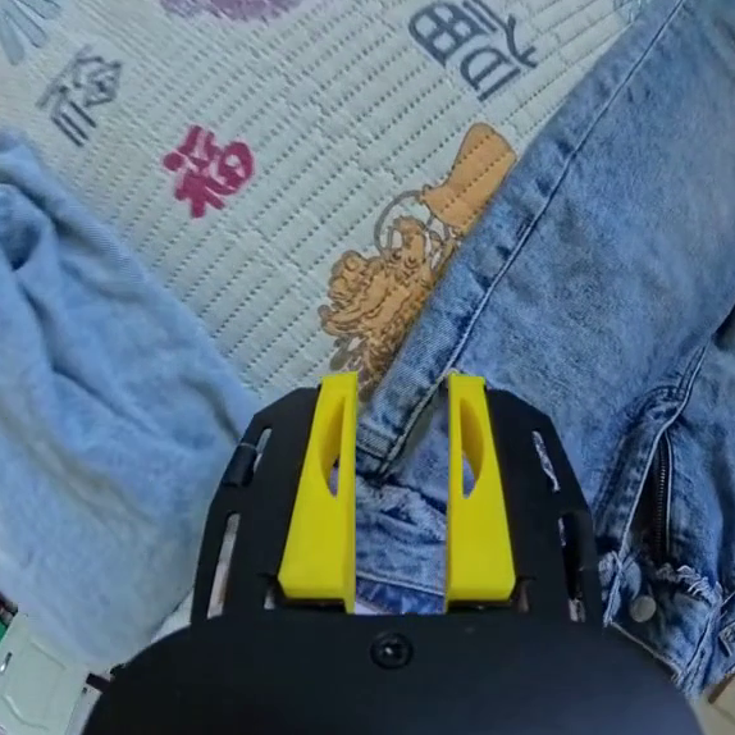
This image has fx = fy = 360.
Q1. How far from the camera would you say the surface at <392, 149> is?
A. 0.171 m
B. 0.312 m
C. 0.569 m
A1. A. 0.171 m

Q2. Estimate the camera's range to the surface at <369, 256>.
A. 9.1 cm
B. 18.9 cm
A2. B. 18.9 cm

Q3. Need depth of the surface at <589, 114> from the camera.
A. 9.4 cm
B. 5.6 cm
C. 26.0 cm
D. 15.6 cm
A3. D. 15.6 cm

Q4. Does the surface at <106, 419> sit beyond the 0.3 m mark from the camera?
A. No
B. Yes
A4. A. No

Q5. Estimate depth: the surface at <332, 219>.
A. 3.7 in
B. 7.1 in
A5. B. 7.1 in

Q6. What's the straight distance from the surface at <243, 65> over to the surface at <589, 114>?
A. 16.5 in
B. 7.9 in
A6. B. 7.9 in

